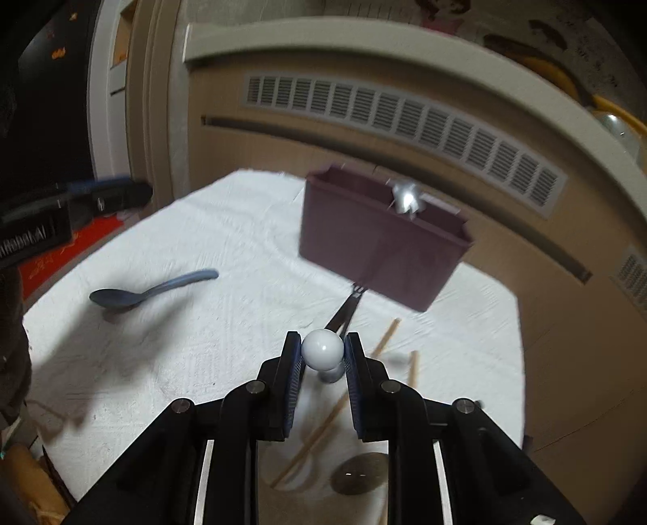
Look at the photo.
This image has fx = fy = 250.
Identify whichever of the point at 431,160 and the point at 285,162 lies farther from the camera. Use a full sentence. Of the pair the point at 431,160 and the point at 285,162, the one farther out is the point at 285,162.
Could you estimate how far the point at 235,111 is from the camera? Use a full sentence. From where the picture was taken, the point at 235,111 is about 422 mm away.
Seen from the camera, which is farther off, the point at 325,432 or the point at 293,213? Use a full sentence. When the point at 325,432 and the point at 293,213 are compared by camera distance, the farther is the point at 293,213.
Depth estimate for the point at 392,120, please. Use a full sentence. The camera's distance to the point at 392,120 comes out to 312 mm.
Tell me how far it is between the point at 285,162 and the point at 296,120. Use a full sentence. The vector from the point at 285,162 to the point at 296,120 has a length of 90 mm.
